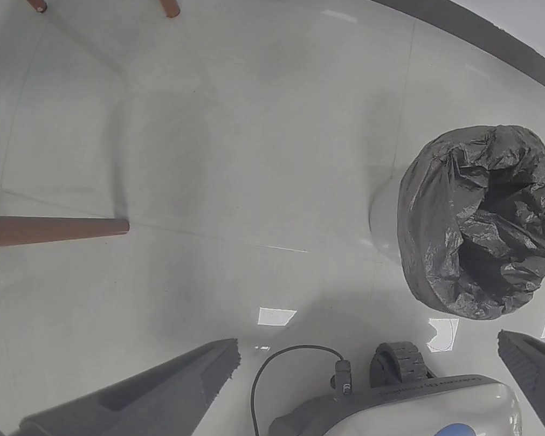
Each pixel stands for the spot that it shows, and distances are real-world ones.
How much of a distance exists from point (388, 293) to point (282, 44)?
0.514 meters

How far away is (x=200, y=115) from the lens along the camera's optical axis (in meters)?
0.478

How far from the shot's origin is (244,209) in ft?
1.599

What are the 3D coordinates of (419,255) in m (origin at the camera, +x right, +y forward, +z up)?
(0.146, 0.256, -0.040)

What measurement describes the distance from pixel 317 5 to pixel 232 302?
0.582 meters

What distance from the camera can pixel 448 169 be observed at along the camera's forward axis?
0.237m

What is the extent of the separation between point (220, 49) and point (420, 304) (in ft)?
2.053

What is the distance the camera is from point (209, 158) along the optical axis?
0.483m

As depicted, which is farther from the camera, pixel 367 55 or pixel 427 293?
pixel 367 55

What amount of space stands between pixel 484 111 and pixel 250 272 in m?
0.600

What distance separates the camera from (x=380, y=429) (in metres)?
0.278

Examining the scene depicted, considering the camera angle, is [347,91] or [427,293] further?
[347,91]

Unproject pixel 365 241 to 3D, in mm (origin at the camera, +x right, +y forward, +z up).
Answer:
(168, 490, -44)

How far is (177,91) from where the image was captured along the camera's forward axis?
1.559 feet

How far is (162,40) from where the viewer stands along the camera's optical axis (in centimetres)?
46.9

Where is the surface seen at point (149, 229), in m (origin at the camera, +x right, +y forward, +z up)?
(-0.216, 0.491, -0.020)

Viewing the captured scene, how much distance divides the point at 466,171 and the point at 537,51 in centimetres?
51.1

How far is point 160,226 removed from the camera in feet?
1.610

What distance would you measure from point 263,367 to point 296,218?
11.31 inches

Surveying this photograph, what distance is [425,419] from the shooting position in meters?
0.276
